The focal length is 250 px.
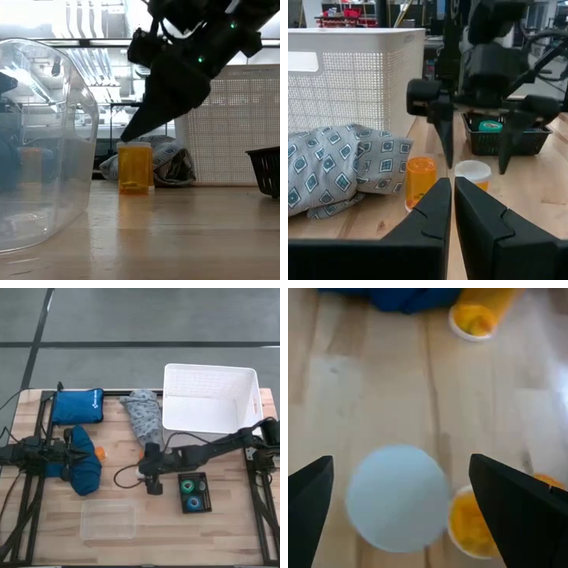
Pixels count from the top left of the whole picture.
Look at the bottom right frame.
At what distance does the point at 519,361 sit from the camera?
0.250 metres

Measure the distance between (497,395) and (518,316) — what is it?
0.340ft

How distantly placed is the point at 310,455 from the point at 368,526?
84 millimetres

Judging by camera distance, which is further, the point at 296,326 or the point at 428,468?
the point at 296,326

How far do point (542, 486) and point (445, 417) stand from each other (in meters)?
0.128

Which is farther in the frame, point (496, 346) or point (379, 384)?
point (496, 346)

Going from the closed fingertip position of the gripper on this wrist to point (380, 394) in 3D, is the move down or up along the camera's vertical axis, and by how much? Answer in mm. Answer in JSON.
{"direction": "up", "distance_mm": 45}

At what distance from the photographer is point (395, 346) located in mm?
219

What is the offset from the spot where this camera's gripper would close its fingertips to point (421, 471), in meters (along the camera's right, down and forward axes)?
(0.005, 0.002, 0.010)

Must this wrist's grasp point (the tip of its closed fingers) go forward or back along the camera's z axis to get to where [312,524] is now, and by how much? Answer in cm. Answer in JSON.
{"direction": "back", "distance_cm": 3.3}

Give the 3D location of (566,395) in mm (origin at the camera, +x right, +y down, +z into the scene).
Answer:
(121, -29, 248)

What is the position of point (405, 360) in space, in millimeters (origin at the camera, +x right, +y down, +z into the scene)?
(-20, -57, 216)

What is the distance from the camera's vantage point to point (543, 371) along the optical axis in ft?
0.830

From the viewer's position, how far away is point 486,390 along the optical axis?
0.227 metres

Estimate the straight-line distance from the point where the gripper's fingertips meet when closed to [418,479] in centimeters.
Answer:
1.1

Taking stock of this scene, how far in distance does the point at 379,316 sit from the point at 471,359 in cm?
9.2

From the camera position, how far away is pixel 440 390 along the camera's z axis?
214 millimetres

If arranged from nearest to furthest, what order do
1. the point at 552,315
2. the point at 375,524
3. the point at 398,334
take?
the point at 375,524 < the point at 398,334 < the point at 552,315

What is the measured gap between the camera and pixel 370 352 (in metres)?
0.210

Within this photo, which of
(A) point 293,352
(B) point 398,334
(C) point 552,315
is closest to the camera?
(A) point 293,352

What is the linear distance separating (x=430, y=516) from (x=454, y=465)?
0.266 feet

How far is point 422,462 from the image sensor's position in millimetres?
121

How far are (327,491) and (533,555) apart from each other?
0.228 ft

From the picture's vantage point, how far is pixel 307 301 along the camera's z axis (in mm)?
214

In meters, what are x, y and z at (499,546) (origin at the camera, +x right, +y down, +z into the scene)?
(0.024, 0.041, 0.093)

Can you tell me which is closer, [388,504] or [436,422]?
[388,504]

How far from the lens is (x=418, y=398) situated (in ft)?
0.673
